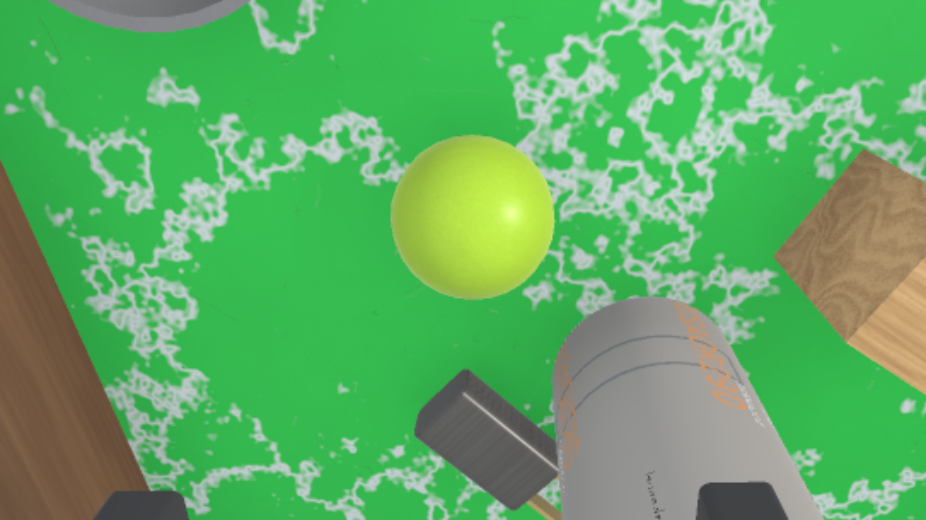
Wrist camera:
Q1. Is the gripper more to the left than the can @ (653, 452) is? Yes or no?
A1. Yes.

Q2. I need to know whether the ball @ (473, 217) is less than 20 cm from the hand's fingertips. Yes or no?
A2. Yes.

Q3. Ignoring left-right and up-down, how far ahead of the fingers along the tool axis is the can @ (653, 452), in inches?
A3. Around 1.6 in.

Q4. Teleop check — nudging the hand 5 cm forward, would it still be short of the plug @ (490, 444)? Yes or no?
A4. Yes.

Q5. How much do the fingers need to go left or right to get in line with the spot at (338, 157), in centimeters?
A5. 3.6 cm left.

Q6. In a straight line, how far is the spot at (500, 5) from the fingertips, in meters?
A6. Around 0.131 m.

